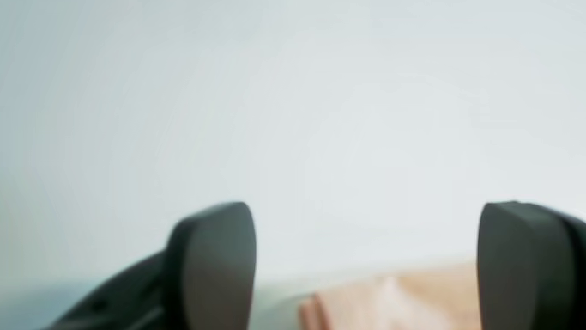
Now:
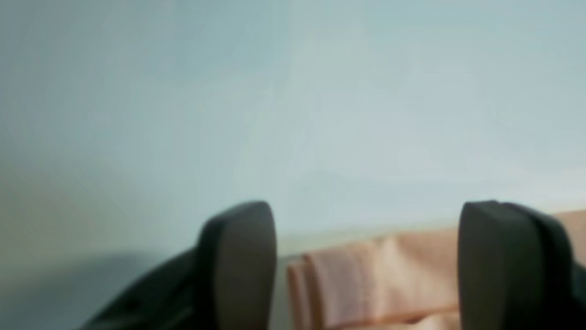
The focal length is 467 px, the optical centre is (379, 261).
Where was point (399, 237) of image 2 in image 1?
[399, 274]
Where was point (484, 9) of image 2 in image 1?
[471, 72]
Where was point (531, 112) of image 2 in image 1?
[517, 159]
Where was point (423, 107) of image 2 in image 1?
[419, 161]
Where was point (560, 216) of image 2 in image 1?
hidden
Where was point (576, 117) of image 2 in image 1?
[559, 162]
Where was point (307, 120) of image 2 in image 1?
[319, 177]
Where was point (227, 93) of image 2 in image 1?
[250, 157]
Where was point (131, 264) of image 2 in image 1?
hidden
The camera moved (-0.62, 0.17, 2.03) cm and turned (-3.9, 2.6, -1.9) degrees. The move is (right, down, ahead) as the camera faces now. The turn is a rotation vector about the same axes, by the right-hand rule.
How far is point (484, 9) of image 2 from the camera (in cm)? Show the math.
Match in image 1: (471, 72)
Lens distortion: small
Corrected for the turn = (471, 72) rotated by (3.9, -2.6, 1.9) degrees = (458, 39)
Shift in y = 39 - 9 = 30 px
Pixels from centre = 39 - 261 = -222 px
Depth = (focal length * move down - pixels from centre * move ahead) / shift = (467 * 0.17 - (-222) * 2.03) / 30 = (79.39 - (-450.66)) / 30 = 530.05 / 30 = 17.7 cm
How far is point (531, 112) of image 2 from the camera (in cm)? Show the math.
Match in image 1: (517, 159)
Lens distortion: small
Corrected for the turn = (517, 159) rotated by (3.9, -2.6, 1.9) degrees = (500, 131)
Shift in x = 500 - 531 = -31 px
Pixels from centre = 500 - 379 = 121 px
Depth = (focal length * move right - pixels from centre * move ahead) / shift = (467 * (-0.62) - 121 * 2.03) / (-31) = (-289.54 - 245.63) / (-31) = -535.17 / (-31) = 17.3 cm
